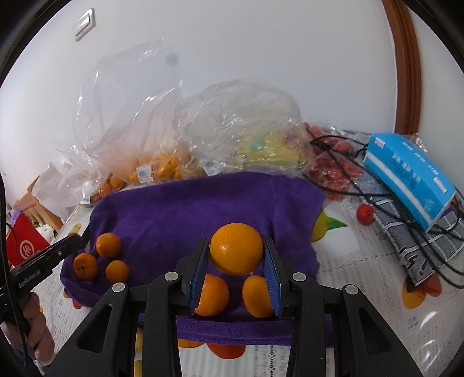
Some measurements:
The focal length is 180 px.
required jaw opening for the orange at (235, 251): 3 centimetres
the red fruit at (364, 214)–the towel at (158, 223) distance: 29 centimetres
